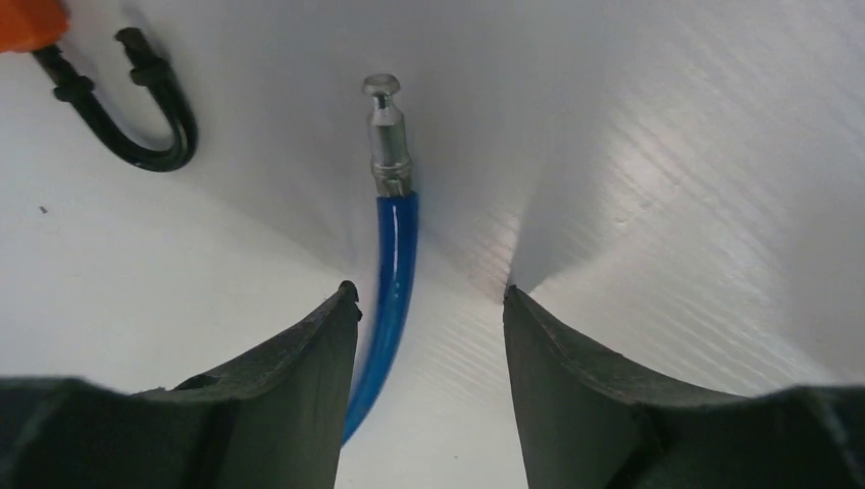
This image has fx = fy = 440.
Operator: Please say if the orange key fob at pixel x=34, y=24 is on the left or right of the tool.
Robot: left
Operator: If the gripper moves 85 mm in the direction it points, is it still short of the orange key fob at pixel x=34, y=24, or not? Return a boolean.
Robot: false
